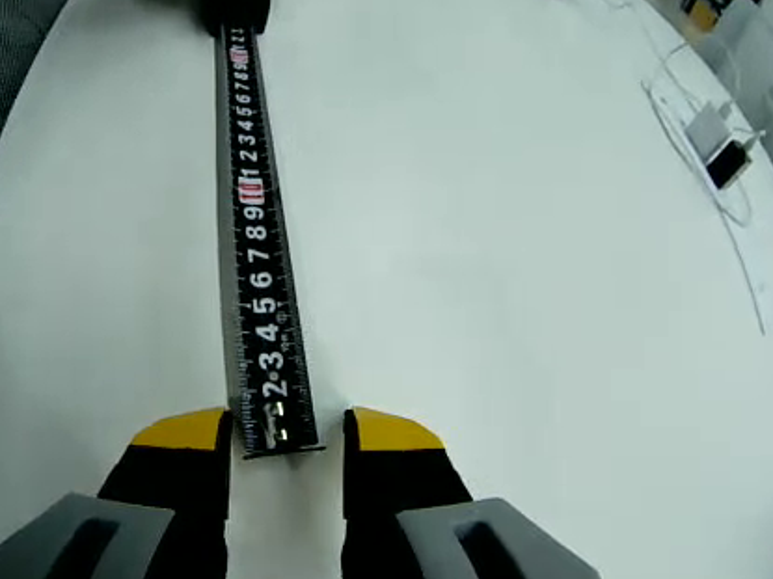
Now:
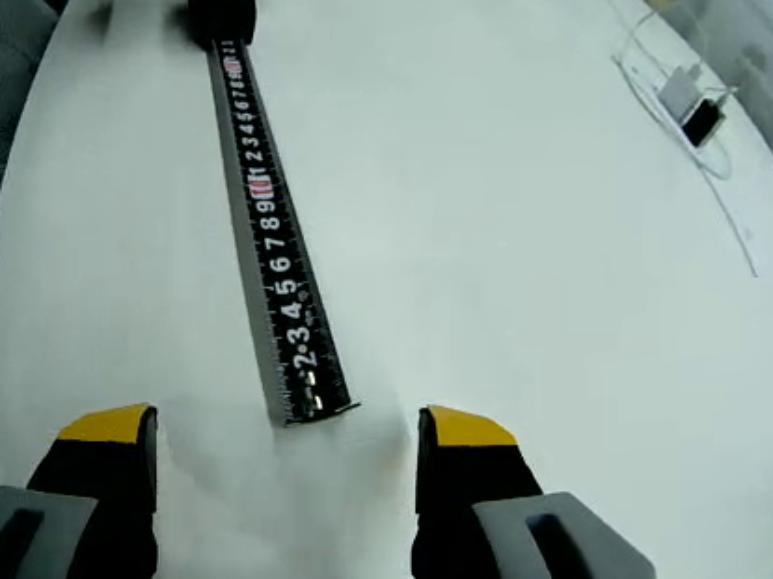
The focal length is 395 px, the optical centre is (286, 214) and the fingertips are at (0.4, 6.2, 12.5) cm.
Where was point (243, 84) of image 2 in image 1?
[247, 76]
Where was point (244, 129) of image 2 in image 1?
[242, 125]
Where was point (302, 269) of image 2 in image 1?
[284, 287]
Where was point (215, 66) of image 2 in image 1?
[221, 53]
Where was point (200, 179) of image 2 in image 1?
[190, 174]
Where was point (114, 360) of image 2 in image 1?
[84, 357]
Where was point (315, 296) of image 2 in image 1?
[295, 320]
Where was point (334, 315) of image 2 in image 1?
[311, 341]
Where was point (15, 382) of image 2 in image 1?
out of view
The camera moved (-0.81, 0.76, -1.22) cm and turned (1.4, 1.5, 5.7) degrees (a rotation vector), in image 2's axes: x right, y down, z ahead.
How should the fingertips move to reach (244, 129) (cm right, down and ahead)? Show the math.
Match in image 1: (242, 125)
Lens distortion: small
Without the rotation = (242, 125) rotated by (-1.4, -1.5, -5.7) degrees = (224, 140)
Shift in x = 224 - 244 = -20 px
Pixels from centre = 224 - 286 = -62 px
Depth = (focal length * move right - pixels from centre * move ahead) / shift = (395 * (-0.81) - (-62) * (-1.22)) / (-20) = (-319.95 - 75.64) / (-20) = -395.59 / (-20) = 19.8 cm
Right of the camera = (x - centre x) * depth / focal length = (244 - 286) * 19.8 / 395 = -2.1 cm
Down from the camera = (y - centre y) * depth / focal length = (129 - 214) * 19.8 / 395 = -4.3 cm
From the fingertips = (right, down, depth) - fingertips = (-2.1, -4.3, 19.8) - (0.4, 6.2, 12.5) = (-2.5, -10.5, 7.3) cm
Between the fingers? no
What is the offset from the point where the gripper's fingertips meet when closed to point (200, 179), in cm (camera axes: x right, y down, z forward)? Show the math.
Match in image 1: (190, 174)
Lens distortion: small
Without the rotation = (190, 174) rotated by (-1.4, -1.5, -5.7) degrees = (176, 194)
Shift in x = 176 - 200 = -24 px
Pixels from centre = 176 - 286 = -110 px
Depth = (focal length * move right - pixels from centre * move ahead) / shift = (395 * (-0.81) - (-110) * (-1.22)) / (-24) = (-319.95 - 134.2) / (-24) = -454.15 / (-24) = 18.9 cm
Right of the camera = (x - centre x) * depth / focal length = (200 - 286) * 18.9 / 395 = -4.1 cm
Down from the camera = (y - centre y) * depth / focal length = (179 - 214) * 18.9 / 395 = -1.7 cm
From the fingertips = (right, down, depth) - fingertips = (-4.1, -1.7, 18.9) - (0.4, 6.2, 12.5) = (-4.5, -7.9, 6.4) cm
Between the fingers? no
